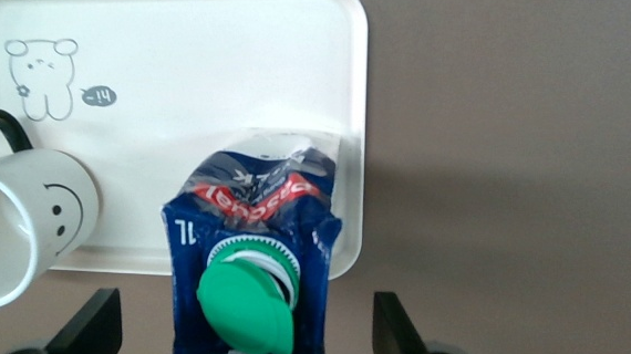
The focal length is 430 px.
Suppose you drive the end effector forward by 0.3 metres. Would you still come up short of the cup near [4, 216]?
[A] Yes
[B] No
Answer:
B
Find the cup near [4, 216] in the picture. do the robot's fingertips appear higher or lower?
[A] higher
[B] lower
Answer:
B
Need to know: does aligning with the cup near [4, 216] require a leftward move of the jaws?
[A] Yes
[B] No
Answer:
A
